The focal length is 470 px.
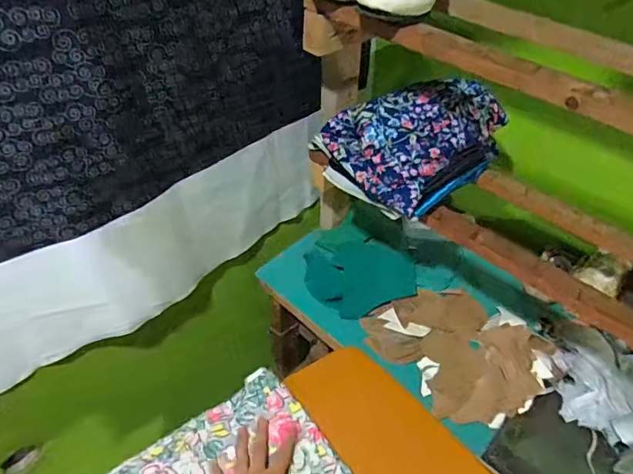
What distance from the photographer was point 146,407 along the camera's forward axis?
1053 millimetres

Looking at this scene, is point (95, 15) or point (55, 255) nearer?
point (95, 15)

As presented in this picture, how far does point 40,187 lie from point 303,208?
0.566 m

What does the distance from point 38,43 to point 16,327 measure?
17.12 inches

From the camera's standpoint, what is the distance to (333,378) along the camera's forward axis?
0.826m

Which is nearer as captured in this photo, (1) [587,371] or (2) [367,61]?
(1) [587,371]

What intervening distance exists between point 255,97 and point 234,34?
0.386 feet

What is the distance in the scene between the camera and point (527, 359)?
2.501ft

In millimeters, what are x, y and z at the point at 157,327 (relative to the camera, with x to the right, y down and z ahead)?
(-360, 205, 1057)

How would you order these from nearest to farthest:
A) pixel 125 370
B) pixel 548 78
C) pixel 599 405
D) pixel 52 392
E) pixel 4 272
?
pixel 548 78, pixel 4 272, pixel 599 405, pixel 52 392, pixel 125 370

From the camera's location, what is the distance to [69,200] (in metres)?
0.614

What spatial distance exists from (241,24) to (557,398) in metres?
0.758

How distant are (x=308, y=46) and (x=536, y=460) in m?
0.690

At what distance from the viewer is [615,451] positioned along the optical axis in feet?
2.221

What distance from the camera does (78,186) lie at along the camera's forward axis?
2.010 ft

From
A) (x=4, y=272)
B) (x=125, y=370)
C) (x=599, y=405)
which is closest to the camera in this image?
(x=4, y=272)

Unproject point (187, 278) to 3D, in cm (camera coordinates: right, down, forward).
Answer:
(-24.0, 7.8, 87.0)

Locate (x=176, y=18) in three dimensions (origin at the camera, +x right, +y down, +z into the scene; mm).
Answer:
(-182, -286, 610)

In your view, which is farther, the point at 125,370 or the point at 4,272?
the point at 125,370

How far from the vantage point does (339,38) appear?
0.683 m

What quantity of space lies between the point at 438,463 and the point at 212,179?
59.0cm

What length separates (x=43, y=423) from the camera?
889 millimetres

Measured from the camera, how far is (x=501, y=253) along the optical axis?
645mm
